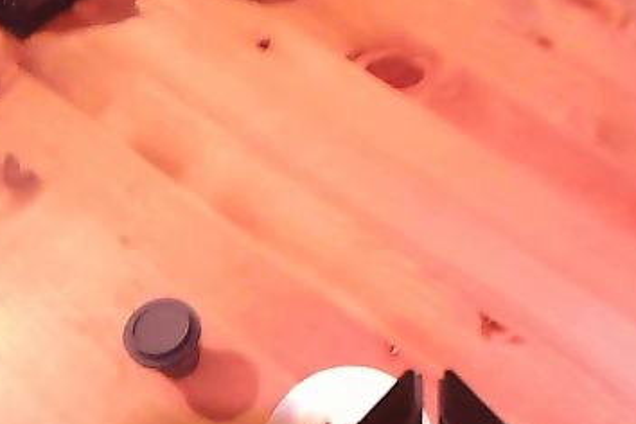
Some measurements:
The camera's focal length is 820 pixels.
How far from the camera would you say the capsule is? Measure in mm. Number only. 399
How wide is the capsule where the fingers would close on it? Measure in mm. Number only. 36
